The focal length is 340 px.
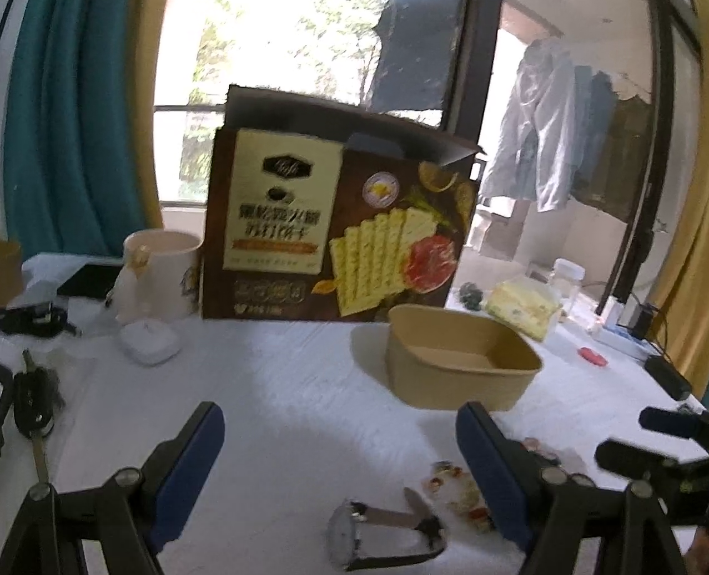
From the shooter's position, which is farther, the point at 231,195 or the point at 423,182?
the point at 423,182

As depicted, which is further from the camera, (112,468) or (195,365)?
(195,365)

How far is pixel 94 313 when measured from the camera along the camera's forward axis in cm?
30.1

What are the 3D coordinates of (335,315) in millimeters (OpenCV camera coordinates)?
(-24, 34, 421)

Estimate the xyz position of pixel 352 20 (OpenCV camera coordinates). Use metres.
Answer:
(0.006, -0.685, 0.675)

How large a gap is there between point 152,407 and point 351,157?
0.30 meters

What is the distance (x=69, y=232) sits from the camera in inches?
15.97

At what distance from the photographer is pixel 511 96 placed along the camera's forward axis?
1.43 metres

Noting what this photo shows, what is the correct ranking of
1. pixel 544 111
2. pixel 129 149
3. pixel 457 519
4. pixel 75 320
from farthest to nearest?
pixel 544 111 → pixel 129 149 → pixel 75 320 → pixel 457 519

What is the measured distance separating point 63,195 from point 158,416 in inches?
16.21

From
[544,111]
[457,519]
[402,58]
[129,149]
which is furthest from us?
[544,111]

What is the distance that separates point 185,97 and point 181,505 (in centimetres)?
218.7

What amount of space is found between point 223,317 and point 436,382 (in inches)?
9.59

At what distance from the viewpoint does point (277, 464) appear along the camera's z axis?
211 millimetres

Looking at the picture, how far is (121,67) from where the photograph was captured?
0.30 meters

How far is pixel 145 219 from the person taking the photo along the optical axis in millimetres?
437

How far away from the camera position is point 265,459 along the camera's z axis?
0.21m

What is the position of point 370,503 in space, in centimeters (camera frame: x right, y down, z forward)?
(1.2, 14.4, 19.6)

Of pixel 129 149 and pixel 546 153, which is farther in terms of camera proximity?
pixel 546 153

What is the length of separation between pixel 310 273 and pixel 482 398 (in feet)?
0.75

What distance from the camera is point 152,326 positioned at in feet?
0.93

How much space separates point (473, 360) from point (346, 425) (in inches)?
7.91

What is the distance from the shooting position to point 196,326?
34.5cm
